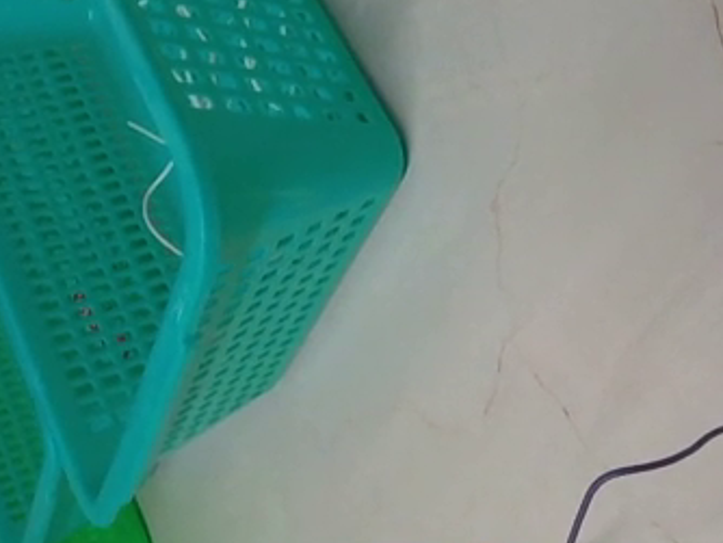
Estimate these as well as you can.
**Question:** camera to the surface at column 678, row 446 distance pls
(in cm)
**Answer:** ~24.7 cm.

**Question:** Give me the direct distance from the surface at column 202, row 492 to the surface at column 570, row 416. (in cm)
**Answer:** ~38.1 cm.

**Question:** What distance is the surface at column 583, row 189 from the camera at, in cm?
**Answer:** ~26.1 cm.

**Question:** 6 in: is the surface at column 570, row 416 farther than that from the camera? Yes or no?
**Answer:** Yes.

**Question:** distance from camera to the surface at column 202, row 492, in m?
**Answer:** ~0.604 m.

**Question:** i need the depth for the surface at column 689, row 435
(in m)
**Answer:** ~0.243 m.

